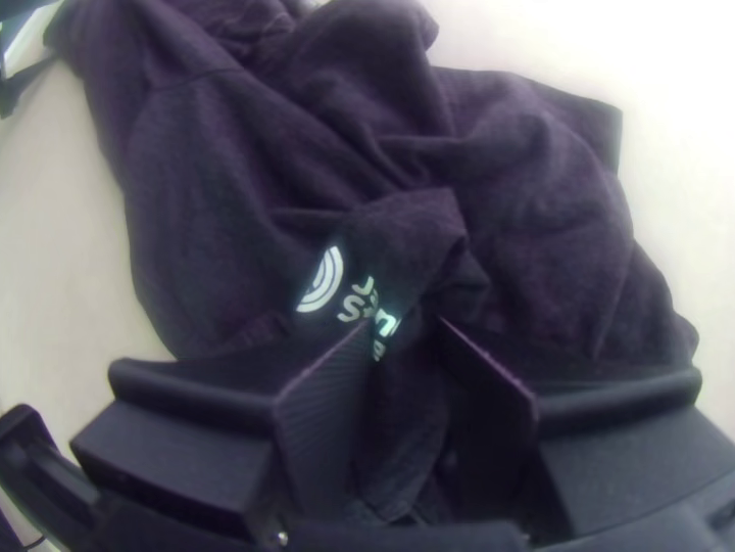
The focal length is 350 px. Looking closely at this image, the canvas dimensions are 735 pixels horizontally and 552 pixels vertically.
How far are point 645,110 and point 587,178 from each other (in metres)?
0.090

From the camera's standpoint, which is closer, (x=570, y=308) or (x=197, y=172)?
(x=570, y=308)

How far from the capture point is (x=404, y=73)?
0.387 feet

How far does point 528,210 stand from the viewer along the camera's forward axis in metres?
0.105

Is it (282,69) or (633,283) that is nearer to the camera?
(633,283)

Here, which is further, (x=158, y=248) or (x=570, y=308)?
(x=158, y=248)

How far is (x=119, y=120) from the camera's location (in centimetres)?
14.7

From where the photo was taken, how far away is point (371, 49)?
12.0cm

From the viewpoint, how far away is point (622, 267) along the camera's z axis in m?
0.094

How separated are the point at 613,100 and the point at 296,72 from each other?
158mm

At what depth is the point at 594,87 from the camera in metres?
0.133

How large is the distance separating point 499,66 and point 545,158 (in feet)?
0.245

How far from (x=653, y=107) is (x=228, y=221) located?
219mm

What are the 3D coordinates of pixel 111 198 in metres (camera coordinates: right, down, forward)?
(-0.163, -0.041, 0.173)

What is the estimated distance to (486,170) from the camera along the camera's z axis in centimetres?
10.9

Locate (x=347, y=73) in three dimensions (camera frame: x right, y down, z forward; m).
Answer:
(-0.010, -0.080, 0.124)

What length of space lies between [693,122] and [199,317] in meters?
0.272

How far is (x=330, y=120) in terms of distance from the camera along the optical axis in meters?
0.122

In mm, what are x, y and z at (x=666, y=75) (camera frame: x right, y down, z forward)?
(176, -116, 125)

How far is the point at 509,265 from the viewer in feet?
0.346

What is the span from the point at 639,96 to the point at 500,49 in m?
0.084
